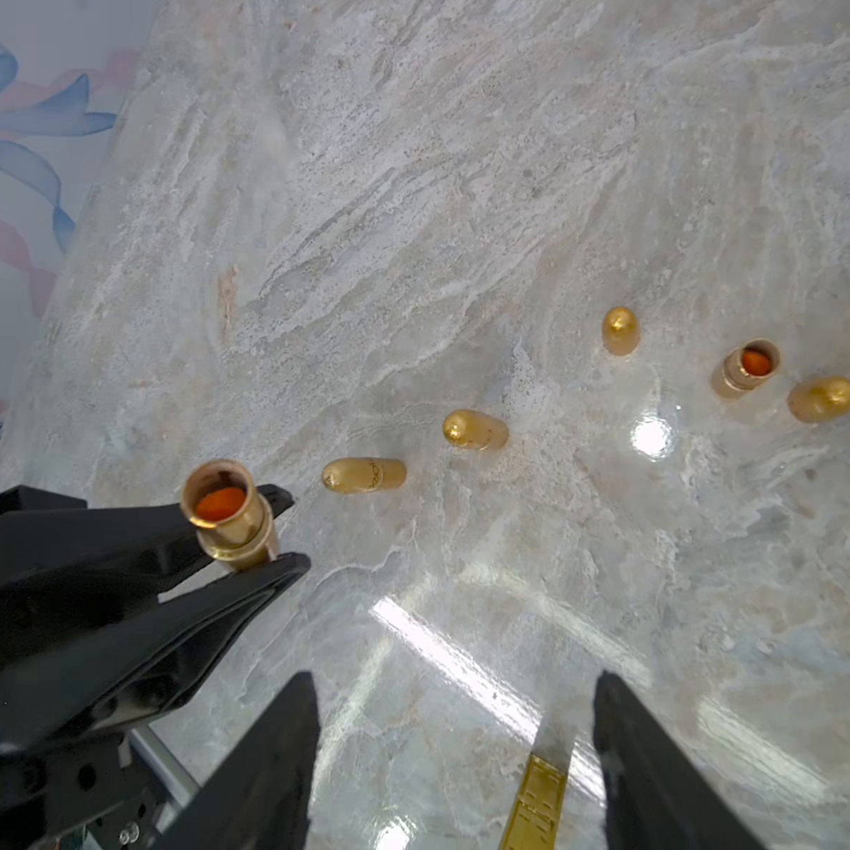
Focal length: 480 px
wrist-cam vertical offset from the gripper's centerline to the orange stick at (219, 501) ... 0.019 m up.
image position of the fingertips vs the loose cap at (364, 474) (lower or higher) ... Lower.
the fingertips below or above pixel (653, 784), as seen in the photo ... Above.
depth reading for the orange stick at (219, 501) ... 0.118 m.
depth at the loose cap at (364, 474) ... 0.263 m.
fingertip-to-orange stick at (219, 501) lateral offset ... 0.061 m left.
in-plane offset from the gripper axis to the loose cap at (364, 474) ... 0.056 m left, 0.052 m down.
